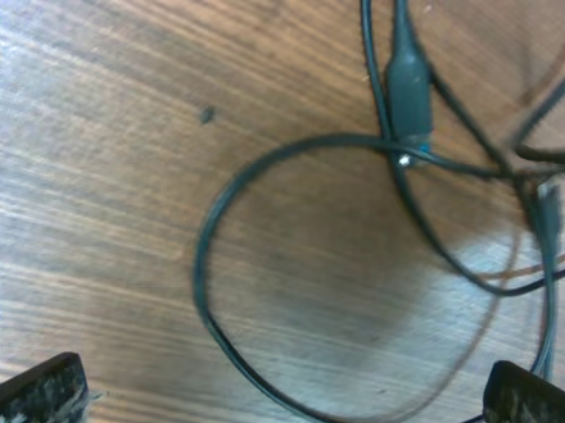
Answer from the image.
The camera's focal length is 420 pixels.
Question: If the image is split into two equal columns numbered 0 and 1 from the right, which holds the black plug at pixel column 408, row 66, column 0 or column 1?
Answer: Column 0.

Question: To come at the black plug from its side facing the gripper, should you approach it from its right or left, in the camera's view?
Answer: Left.

